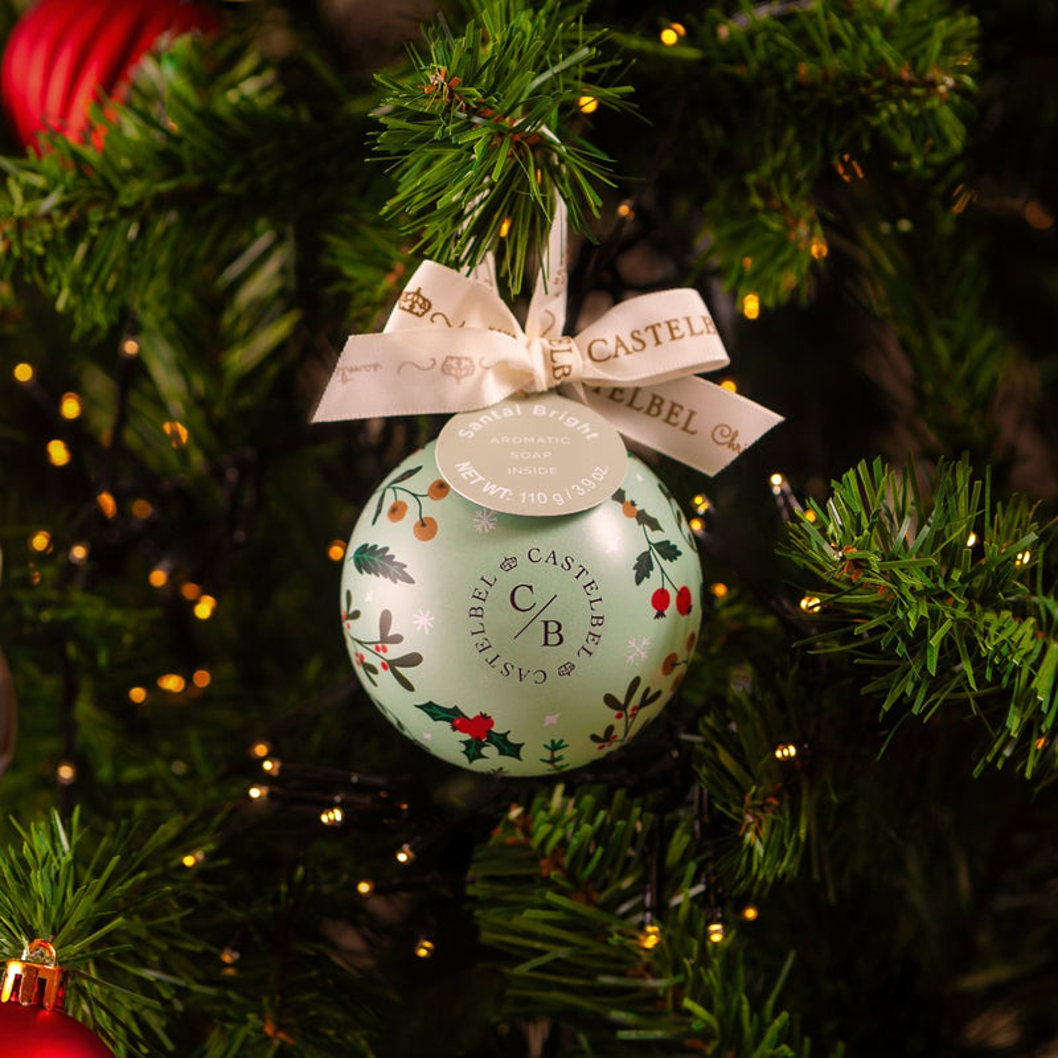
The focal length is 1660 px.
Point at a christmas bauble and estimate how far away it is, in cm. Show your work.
Location: (519, 618)
Opposite edges: (341, 612), (696, 626)
Span in pixels = √((696 - 341)² + (626 - 612)²) = 355 px
Real span ≈ 8.7 cm
Distance = focal length × real span / span in pixels = 1660 × 8.7 / 355 = 40.7 cm
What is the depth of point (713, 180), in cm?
49.6
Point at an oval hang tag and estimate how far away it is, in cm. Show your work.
Location: (532, 455)
Opposite edges: (437, 452), (624, 459)
Span in pixels = √((624 - 437)² + (459 - 452)²) = 187 px
Real span ≈ 4.6 cm
Distance = focal length × real span / span in pixels = 1660 × 4.6 / 187 = 40.8 cm
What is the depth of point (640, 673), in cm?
41.0
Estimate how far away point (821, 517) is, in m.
0.388
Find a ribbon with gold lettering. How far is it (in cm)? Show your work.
Location: (538, 357)
Opposite edges: (352, 337), (780, 417)
Span in pixels = √((780 - 352)² + (417 - 337)²) = 435 px
Real span ≈ 11.4 cm
Distance = focal length × real span / span in pixels = 1660 × 11.4 / 435 = 43.5 cm
